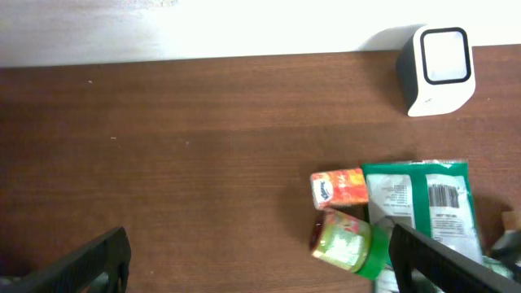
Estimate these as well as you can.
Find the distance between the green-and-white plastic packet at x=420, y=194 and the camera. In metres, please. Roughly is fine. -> Somewhere near 0.36 m.
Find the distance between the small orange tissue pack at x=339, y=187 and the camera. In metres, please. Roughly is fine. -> Somewhere near 0.35 m.
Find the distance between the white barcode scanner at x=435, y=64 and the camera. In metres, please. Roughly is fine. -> Somewhere near 0.40 m.
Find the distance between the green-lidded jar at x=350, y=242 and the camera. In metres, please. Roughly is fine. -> Somewhere near 0.32 m.
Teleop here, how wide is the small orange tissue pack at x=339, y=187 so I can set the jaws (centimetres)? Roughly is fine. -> 5 cm or so.
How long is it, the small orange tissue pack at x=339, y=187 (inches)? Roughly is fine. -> My estimate is 3 in.
